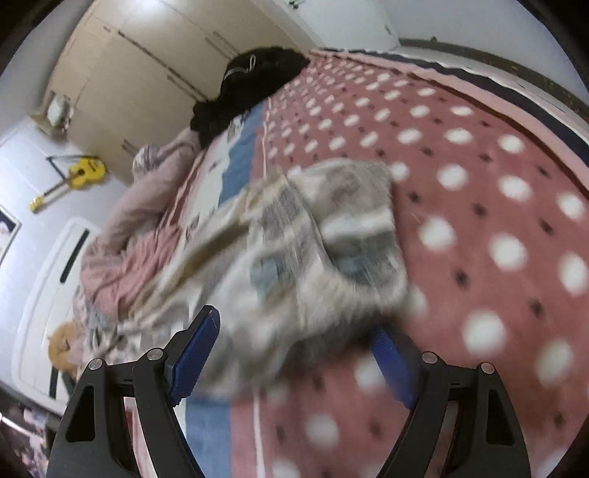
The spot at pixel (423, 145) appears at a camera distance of 0.119 m.
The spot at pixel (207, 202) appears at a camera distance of 0.389 m.
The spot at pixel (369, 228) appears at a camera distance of 0.108 m.
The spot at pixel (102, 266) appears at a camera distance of 0.621 m.
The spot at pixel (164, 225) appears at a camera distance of 0.644 m.
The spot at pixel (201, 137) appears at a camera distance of 0.891 m.
